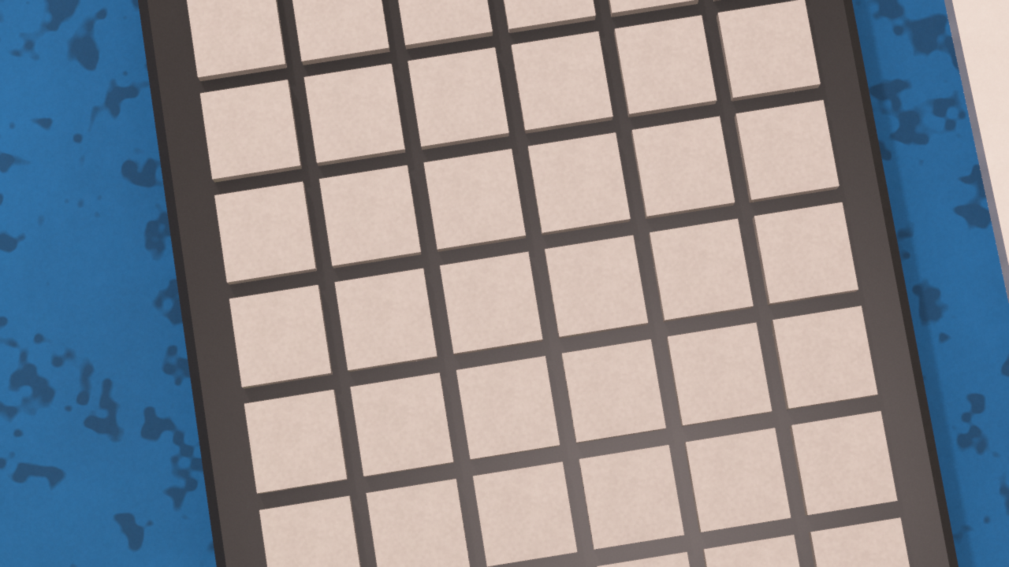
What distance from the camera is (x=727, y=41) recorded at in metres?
0.382

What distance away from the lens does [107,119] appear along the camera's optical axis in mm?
398

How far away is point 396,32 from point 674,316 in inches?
2.86

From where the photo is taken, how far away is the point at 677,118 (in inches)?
15.08

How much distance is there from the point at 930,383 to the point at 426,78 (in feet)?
0.357

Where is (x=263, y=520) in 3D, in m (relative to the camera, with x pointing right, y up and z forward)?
(-0.042, -0.042, 0.370)

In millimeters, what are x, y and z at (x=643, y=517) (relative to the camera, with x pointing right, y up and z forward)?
(24, -41, 370)

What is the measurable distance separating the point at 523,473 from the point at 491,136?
61mm

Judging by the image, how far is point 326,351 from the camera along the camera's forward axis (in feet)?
1.227

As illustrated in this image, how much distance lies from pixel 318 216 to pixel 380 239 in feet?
0.041

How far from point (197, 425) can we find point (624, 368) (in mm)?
77

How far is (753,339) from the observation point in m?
0.374

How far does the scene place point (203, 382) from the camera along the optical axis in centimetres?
37.6

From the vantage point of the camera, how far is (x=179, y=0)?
0.386 m

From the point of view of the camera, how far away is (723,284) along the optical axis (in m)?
0.376

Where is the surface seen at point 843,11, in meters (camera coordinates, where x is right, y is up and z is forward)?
(0.062, 0.050, 0.386)

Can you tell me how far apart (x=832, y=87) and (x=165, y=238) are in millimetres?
127

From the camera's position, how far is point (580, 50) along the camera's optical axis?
382 mm
